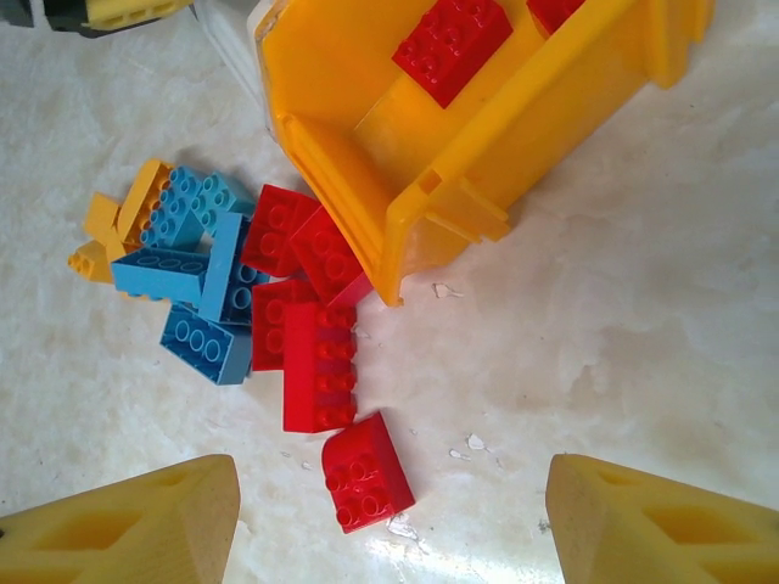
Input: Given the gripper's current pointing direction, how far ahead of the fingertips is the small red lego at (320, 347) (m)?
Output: 0.13
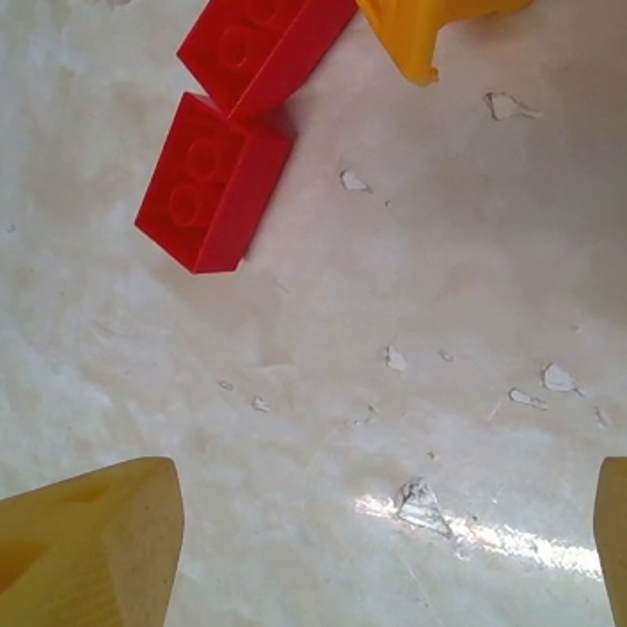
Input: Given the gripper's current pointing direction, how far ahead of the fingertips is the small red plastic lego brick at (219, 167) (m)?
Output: 0.13
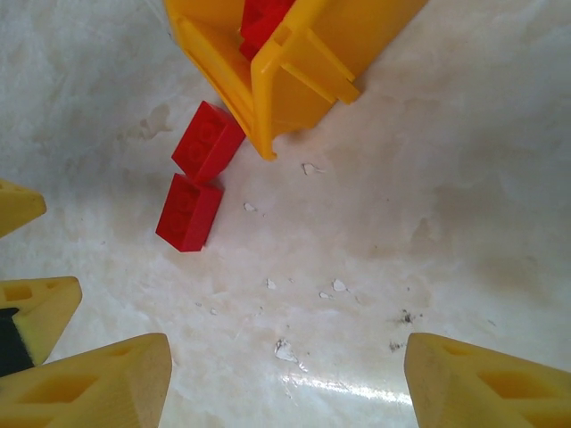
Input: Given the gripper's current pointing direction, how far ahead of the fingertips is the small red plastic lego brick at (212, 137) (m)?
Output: 0.17
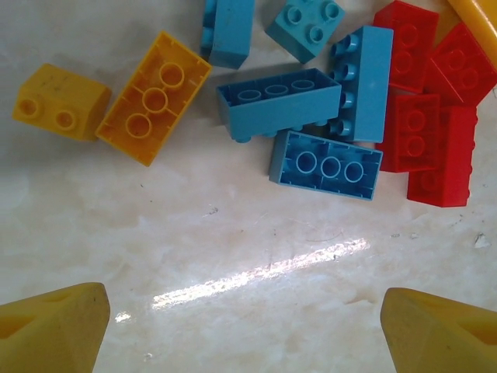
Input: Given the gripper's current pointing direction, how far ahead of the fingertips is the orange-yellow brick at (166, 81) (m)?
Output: 0.10
